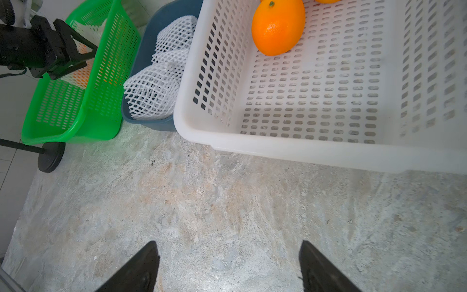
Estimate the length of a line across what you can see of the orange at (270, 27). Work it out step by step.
True span ≈ 7.4 cm
Opposite edges: (251, 27), (304, 27)
Span in pixels = 304 - 251 = 53 px
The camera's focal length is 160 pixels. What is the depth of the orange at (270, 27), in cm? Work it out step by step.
Depth = focal length · true span / span in pixels = 160 · 7.4 / 53 = 22.3 cm
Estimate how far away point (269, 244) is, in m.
0.22
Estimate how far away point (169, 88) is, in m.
0.29
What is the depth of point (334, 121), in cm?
21.7
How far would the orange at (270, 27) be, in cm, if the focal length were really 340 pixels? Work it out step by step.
Depth = focal length · true span / span in pixels = 340 · 7.4 / 53 = 47.5 cm
